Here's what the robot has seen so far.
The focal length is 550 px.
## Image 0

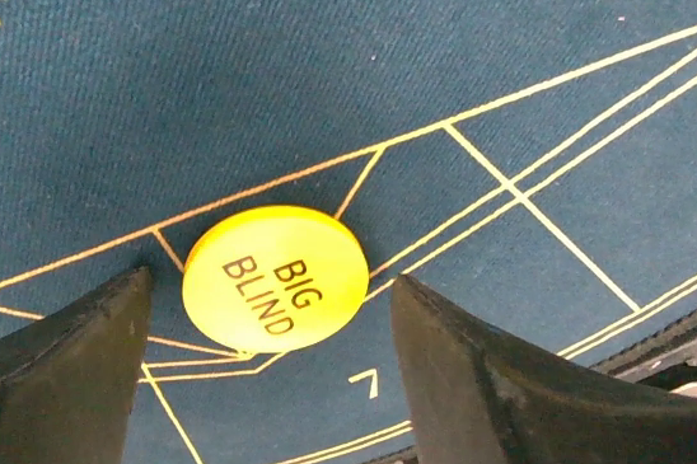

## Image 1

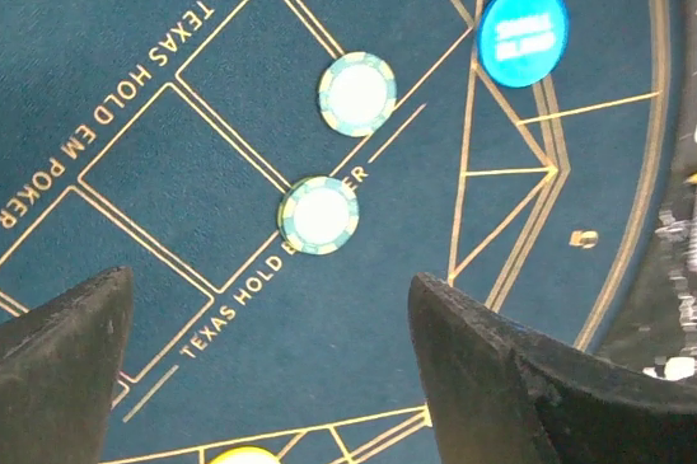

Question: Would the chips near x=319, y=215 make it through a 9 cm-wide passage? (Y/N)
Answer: Y

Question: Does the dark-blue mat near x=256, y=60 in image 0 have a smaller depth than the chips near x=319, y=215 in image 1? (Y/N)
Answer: Y

